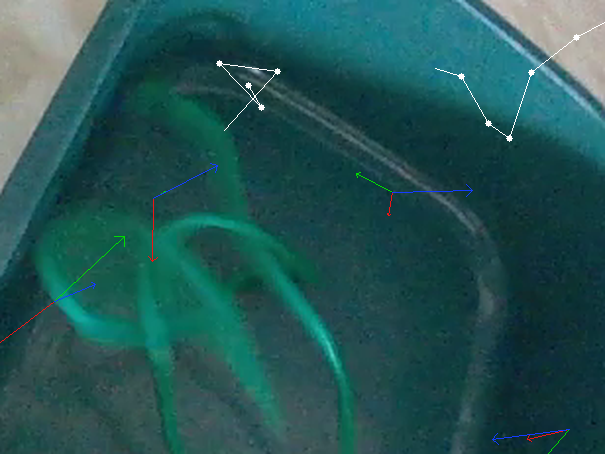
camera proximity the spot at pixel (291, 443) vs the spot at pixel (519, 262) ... the spot at pixel (291, 443)
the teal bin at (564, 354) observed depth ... 22.8 centimeters
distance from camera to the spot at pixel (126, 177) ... 20.9 centimeters
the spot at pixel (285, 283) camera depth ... 22.4 centimeters
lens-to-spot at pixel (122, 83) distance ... 20.7 centimeters
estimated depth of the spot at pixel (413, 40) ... 21.6 centimeters
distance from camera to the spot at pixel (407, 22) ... 21.2 centimeters
